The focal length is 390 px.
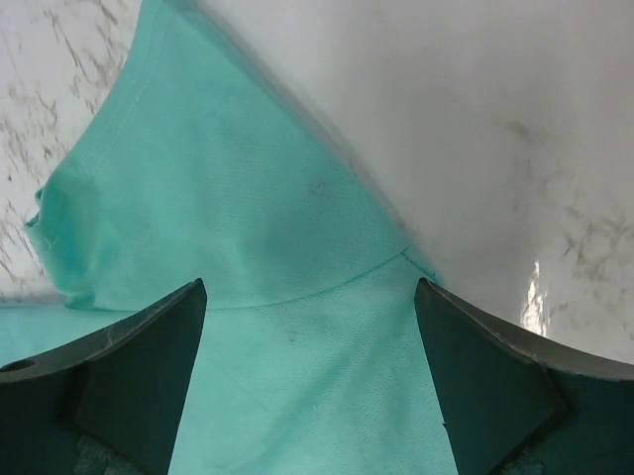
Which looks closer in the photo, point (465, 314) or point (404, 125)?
point (465, 314)

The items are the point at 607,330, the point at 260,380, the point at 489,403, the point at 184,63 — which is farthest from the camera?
the point at 260,380

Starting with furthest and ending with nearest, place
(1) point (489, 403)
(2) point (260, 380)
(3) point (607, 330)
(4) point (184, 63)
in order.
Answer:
(2) point (260, 380)
(4) point (184, 63)
(3) point (607, 330)
(1) point (489, 403)

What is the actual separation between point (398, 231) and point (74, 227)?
0.559 ft

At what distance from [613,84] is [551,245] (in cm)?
5.3

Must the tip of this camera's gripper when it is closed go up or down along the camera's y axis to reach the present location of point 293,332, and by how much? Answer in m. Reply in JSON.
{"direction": "down", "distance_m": 0.022}

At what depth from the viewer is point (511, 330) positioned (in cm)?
9.5

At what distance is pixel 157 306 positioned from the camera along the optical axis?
0.385 feet

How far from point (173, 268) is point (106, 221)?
0.147 feet

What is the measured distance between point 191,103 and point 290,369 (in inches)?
5.02

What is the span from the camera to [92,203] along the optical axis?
7.78 inches

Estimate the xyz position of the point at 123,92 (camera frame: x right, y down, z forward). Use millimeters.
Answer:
(-89, -68, 177)

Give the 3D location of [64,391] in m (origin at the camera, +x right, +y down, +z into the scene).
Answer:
(-0.044, 0.027, 0.067)

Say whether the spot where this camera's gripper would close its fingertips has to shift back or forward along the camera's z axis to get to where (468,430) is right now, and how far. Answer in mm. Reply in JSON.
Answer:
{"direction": "back", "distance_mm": 46}

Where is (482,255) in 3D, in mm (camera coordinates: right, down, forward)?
(62, 6, 142)

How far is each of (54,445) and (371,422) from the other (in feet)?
0.454

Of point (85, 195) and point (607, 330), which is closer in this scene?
point (607, 330)

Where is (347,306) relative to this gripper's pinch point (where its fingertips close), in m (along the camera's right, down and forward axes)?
(0.015, 0.008, 0.014)

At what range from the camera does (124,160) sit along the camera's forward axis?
18.5 centimetres

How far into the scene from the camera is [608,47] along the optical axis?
0.377ft

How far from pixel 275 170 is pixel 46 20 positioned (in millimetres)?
137

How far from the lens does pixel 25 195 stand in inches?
8.55

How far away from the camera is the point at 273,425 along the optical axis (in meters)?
0.194

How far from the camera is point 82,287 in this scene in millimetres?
215

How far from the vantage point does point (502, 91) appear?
127mm

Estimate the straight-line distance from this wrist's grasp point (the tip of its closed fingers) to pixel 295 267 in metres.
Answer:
0.021

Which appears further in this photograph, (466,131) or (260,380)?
(260,380)
